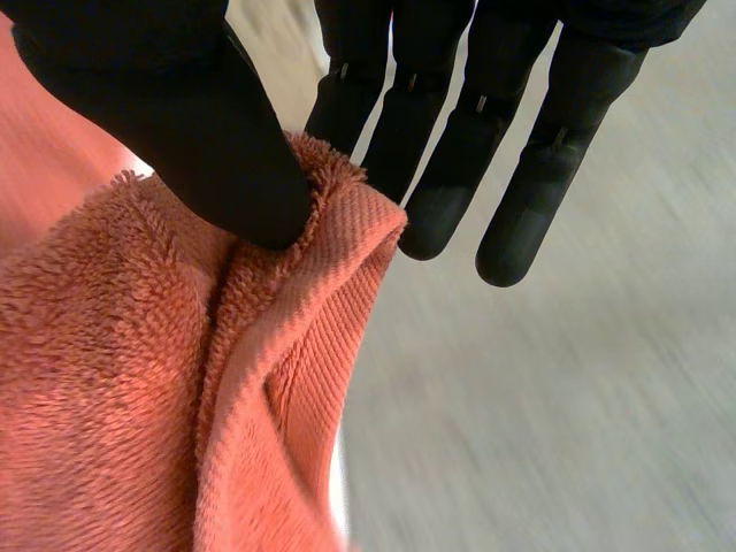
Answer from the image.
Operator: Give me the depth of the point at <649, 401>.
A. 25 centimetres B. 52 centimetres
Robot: B. 52 centimetres
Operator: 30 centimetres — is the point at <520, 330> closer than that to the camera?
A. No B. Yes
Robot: A. No
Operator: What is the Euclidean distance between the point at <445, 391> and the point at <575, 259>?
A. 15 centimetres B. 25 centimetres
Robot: B. 25 centimetres
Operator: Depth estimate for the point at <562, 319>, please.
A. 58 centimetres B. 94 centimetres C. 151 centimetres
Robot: A. 58 centimetres
